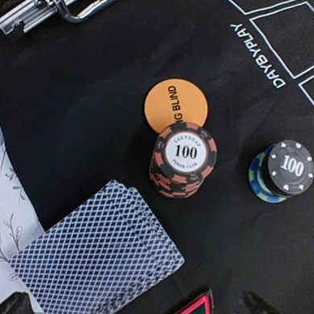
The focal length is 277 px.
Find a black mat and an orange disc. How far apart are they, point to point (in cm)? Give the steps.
Black mat: at (78, 124), depth: about 21.0 cm
Orange disc: at (170, 100), depth: about 20.7 cm
Offset across the image: about 7.4 cm
Depth offset = 21.0 - 20.7 = 0.3 cm
Distance = sqrt(offset across the image^2 + depth offset^2) = sqrt(7.4^2 + 0.3^2) = 7.4 cm
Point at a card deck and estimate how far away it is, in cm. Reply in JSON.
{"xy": [95, 257], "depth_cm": 16.7}
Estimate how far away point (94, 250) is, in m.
0.17
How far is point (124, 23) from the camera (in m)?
0.23
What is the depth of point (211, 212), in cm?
19.1
